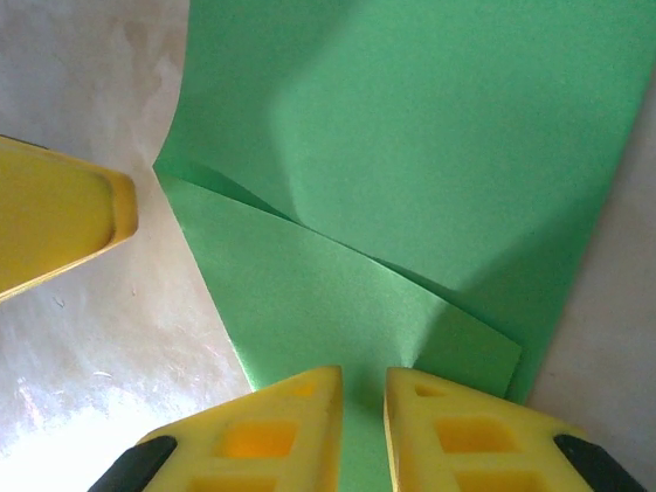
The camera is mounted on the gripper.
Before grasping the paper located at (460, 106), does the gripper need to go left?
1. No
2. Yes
1
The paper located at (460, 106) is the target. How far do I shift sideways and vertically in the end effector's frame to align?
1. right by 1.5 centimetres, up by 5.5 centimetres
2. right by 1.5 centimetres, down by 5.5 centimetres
1
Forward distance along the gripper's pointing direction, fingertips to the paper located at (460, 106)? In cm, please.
1.0 centimetres
